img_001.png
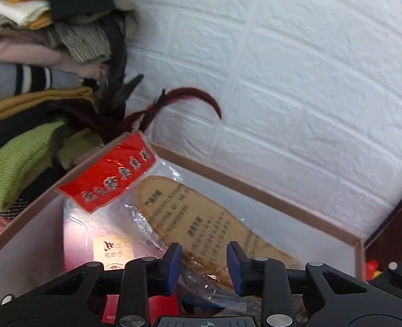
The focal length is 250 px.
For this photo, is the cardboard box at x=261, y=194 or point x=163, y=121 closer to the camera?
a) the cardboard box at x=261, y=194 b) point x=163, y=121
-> a) the cardboard box at x=261, y=194
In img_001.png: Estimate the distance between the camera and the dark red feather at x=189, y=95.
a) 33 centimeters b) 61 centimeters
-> a) 33 centimeters
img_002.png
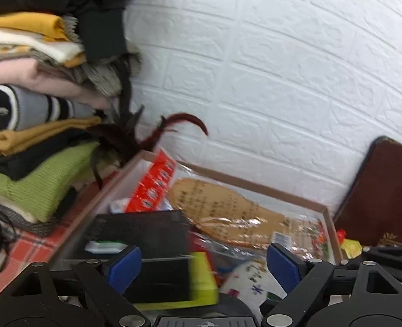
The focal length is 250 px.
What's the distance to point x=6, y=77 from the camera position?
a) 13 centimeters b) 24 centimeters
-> b) 24 centimeters
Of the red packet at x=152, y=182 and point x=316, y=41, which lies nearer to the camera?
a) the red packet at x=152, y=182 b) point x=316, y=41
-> a) the red packet at x=152, y=182
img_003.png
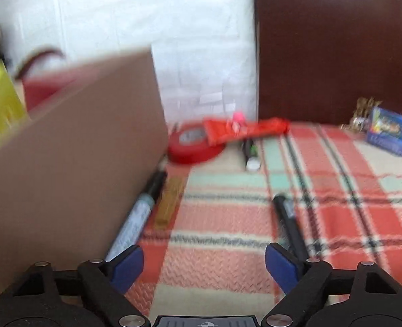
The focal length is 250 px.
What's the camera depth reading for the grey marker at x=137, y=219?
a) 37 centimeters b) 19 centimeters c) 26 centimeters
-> b) 19 centimeters
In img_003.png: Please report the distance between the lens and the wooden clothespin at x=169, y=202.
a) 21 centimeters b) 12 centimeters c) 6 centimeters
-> a) 21 centimeters
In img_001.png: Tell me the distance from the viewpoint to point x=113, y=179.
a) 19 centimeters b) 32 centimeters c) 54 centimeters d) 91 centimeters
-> a) 19 centimeters
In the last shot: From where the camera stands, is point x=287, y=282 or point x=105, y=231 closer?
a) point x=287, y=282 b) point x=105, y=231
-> a) point x=287, y=282
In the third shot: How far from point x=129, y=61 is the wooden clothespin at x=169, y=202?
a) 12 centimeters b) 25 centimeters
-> a) 12 centimeters
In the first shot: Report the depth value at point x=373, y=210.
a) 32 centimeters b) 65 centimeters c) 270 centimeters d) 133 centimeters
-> a) 32 centimeters
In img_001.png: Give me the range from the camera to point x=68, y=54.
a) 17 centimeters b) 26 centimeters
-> b) 26 centimeters
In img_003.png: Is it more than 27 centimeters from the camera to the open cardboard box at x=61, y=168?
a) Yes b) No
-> b) No
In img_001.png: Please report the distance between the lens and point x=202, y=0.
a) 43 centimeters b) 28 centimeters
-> b) 28 centimeters
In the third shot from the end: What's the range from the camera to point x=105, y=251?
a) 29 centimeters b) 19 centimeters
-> b) 19 centimeters
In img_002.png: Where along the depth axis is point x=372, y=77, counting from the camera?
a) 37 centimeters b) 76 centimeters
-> a) 37 centimeters
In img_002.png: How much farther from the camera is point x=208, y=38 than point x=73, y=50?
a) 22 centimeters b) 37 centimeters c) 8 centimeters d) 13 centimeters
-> d) 13 centimeters
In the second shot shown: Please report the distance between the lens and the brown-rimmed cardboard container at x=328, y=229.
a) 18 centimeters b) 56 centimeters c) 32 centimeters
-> c) 32 centimeters
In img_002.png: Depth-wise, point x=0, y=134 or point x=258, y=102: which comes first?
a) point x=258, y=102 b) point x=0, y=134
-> b) point x=0, y=134
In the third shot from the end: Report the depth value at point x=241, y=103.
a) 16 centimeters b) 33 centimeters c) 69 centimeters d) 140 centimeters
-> b) 33 centimeters
